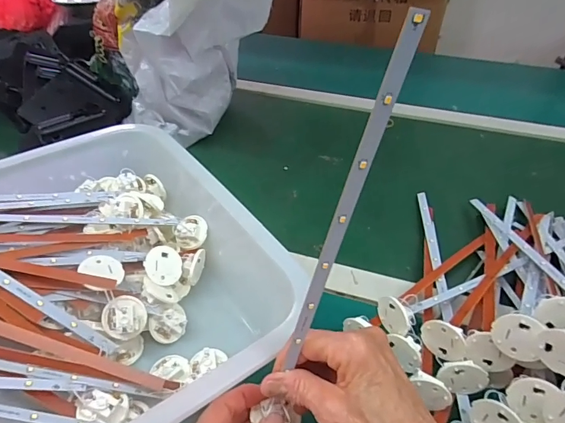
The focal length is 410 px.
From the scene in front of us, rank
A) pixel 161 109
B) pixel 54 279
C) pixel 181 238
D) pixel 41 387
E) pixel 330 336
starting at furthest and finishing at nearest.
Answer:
pixel 161 109, pixel 181 238, pixel 54 279, pixel 41 387, pixel 330 336

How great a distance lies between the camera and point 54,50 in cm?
80.0

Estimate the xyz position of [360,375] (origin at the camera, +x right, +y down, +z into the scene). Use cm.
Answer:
(4.7, 10.0, 25.2)

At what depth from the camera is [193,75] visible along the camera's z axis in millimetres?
589

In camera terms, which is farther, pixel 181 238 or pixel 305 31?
pixel 305 31

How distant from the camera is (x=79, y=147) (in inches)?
19.64

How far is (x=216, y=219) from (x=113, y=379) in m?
0.183

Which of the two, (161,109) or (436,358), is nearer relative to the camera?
(436,358)

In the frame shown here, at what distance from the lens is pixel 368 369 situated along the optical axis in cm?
25.3

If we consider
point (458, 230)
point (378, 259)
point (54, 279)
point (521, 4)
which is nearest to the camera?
point (54, 279)

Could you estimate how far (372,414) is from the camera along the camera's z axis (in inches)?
9.68

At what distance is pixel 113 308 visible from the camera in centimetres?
35.7

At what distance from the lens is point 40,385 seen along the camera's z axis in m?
0.302

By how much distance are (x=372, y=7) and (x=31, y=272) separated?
186.5 centimetres

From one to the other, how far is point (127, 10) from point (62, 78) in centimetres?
17.2

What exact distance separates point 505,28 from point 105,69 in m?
1.792

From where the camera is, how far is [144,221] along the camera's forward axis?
41.7 cm

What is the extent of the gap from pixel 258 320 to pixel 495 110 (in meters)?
0.896

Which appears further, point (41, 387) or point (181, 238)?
point (181, 238)

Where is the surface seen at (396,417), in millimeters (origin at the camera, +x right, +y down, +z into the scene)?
(67, 121, 245)

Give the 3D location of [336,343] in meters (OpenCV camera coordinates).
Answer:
(0.034, 0.084, 0.263)

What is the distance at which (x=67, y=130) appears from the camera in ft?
1.987

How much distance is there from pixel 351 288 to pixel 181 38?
42.1cm
